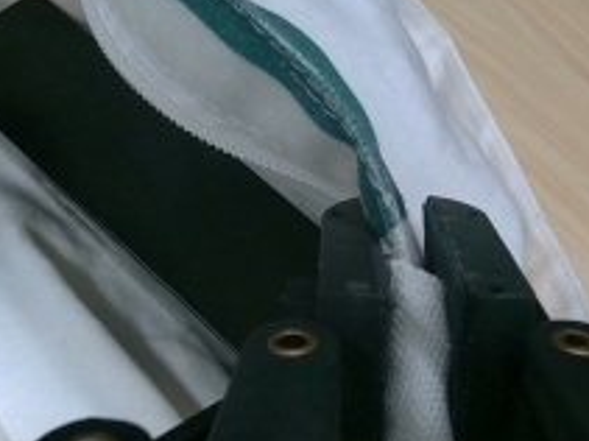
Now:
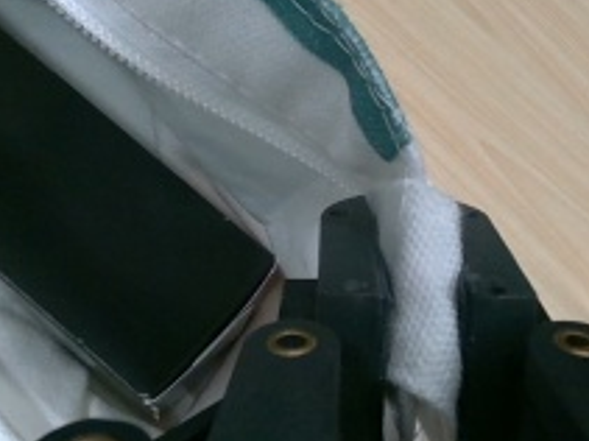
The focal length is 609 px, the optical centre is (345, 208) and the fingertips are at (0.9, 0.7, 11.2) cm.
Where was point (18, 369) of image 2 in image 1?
[196, 390]
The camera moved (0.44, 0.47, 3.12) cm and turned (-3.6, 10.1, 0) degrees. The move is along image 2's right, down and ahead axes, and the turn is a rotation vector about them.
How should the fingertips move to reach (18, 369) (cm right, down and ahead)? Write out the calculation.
Same point in image 1: (196, 390)
Lens distortion: small
With the camera's turn undone = (196, 390) rotated by (3.6, -10.1, 0) degrees = (80, 359)
Disparity in x = 80 - 18 = 62 px
Pixels from centre = 80 - 345 = -265 px
Depth = (focal length * move right - pixels from centre * move ahead) / disparity = (609 * 0.44 - (-265) * 3.12) / 62 = (267.96 - (-826.8)) / 62 = 1094.76 / 62 = 17.7 cm
Right of the camera = (x - centre x) * depth / focal length = (18 - 345) * 17.7 / 609 = -9.5 cm
Down from the camera = (y - centre y) * depth / focal length = (369 - 208) * 17.7 / 609 = 4.7 cm
Offset = (right, down, depth) - fingertips = (-9.5, 4.7, 17.7) - (0.9, 0.7, 11.2) = (-10.4, 4.0, 6.5) cm
Between the fingers? no
